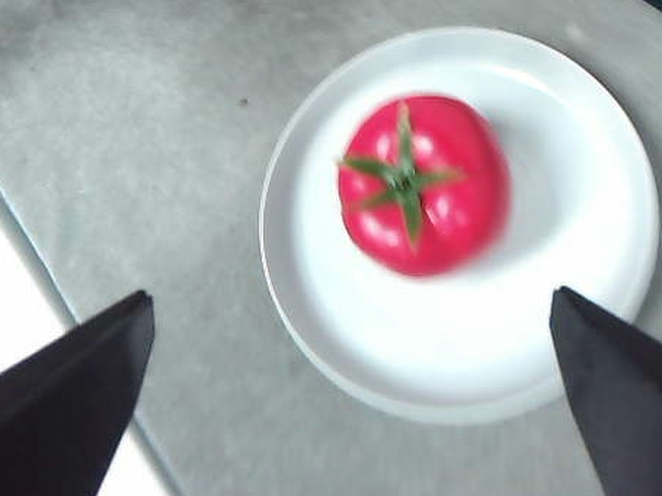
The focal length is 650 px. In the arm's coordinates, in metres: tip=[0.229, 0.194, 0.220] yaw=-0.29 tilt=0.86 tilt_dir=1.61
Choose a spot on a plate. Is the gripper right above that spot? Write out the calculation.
Plate: pixel (601, 285)
Going straight down, the gripper lands at: (499, 394)
Gap right in the image ≈ 0.046 m
Gap up in the image ≈ 0.044 m
Image right, in the arm's axes = (cos(yaw), sin(yaw)) = (cos(-0.29), sin(-0.29)) = (0.958, -0.286)
Image up, in the arm's axes = (-sin(yaw), cos(yaw)) = (0.286, 0.958)
Move = gap right × image right + gap up × image up = 0.046 × (0.958, -0.286) + 0.044 × (0.286, 0.958) = (0.057, 0.029) m
New position = tip + move = (0.229, 0.194) + (0.057, 0.029) = (0.286, 0.223) m
Length of the move = √(0.057² + 0.029²) = 0.064 m
Lined up (within 0.02 m)? 0.064 ≥ 0.02, so no
